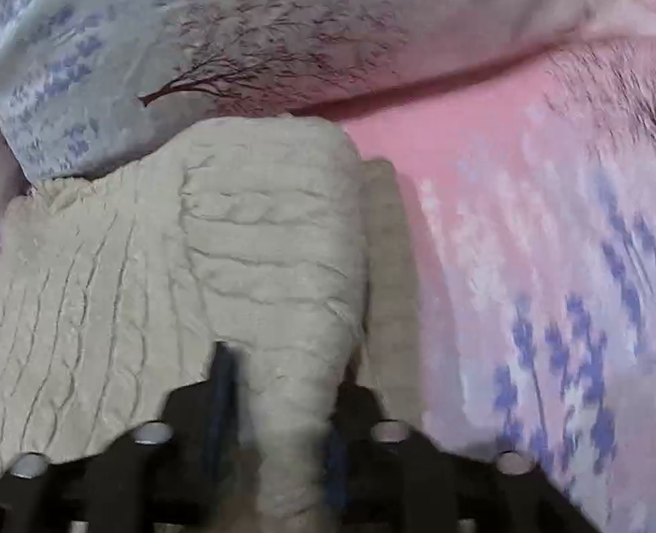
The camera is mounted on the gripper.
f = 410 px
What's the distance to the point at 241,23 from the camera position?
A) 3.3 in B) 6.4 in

B

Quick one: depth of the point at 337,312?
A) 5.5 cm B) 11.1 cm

B

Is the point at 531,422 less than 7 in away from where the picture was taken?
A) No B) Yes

B

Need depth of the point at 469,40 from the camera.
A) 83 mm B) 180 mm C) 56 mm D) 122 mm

B

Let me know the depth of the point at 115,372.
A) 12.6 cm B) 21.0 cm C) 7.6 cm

A

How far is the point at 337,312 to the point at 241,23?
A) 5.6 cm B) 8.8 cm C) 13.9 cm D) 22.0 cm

C

